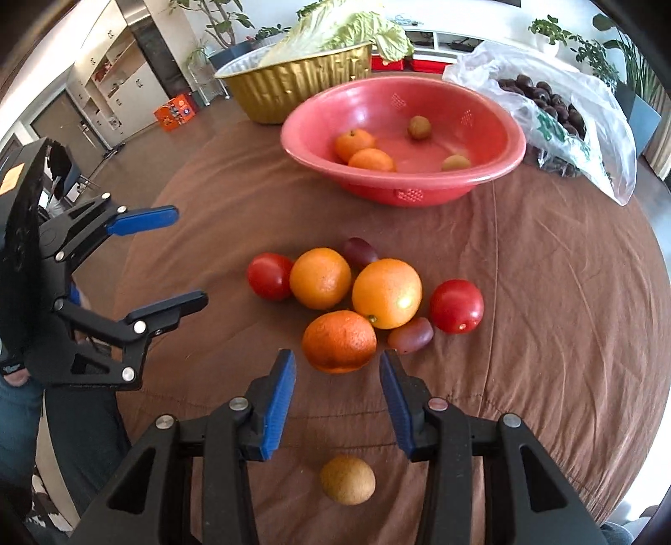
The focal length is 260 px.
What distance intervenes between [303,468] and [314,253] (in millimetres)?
126

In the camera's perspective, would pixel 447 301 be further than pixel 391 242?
No

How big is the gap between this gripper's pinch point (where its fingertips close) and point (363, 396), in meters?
0.03

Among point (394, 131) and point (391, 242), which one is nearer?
point (391, 242)

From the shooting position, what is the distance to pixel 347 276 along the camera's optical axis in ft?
0.48

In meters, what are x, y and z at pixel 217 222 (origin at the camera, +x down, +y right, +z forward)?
(-0.067, -0.116, 0.225)

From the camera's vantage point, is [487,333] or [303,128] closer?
[487,333]

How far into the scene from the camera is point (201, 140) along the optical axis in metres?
1.50

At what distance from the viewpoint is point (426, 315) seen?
14.7 centimetres

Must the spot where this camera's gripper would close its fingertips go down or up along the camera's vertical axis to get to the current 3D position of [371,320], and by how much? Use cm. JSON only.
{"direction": "up", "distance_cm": 2.1}

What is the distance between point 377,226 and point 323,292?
0.07 meters

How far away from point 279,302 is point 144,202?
184.6cm

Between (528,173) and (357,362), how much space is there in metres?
0.24

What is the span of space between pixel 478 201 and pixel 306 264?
0.15m

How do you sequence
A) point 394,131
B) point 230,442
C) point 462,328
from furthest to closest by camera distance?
point 394,131, point 462,328, point 230,442

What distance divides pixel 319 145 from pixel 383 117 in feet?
0.30

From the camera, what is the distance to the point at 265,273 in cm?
15.5

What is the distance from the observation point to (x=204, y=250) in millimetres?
212

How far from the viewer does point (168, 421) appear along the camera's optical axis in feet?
0.20

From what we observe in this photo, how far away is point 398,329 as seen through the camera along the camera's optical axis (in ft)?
0.44

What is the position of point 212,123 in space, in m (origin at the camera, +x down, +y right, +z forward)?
(-1.395, -1.029, 1.623)

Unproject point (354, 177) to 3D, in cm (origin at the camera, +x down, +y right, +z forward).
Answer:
(-6.2, 1.0, 13.1)

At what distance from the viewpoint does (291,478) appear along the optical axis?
0.12 m

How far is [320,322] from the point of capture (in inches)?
4.92

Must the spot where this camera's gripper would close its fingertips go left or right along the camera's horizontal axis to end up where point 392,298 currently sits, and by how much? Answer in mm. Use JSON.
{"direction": "right", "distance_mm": 27}

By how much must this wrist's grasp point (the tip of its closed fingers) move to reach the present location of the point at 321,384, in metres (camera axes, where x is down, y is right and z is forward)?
(0.017, -0.010, 0.012)

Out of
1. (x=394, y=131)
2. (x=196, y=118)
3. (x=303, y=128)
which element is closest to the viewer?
(x=303, y=128)
